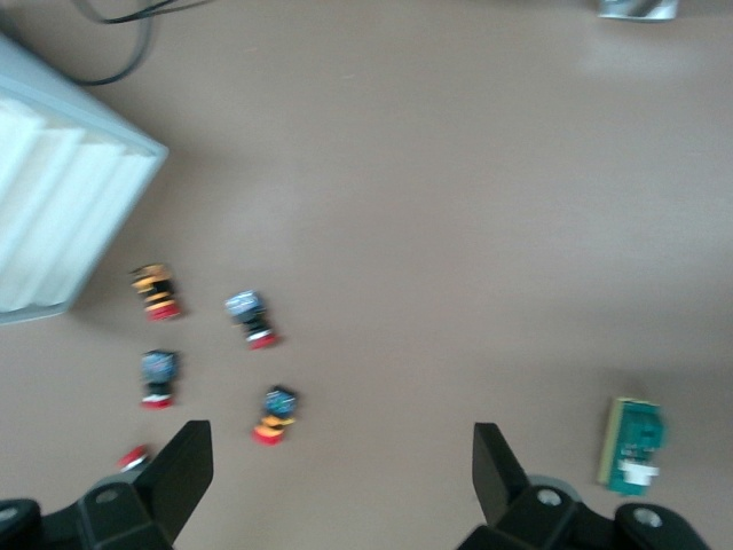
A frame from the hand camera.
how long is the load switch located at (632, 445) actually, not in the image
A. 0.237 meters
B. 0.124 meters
B
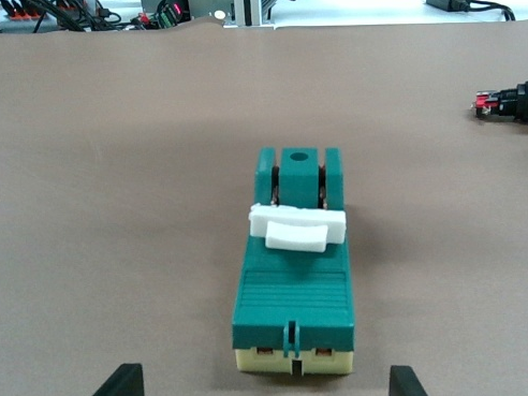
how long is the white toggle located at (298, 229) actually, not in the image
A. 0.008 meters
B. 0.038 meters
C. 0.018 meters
B
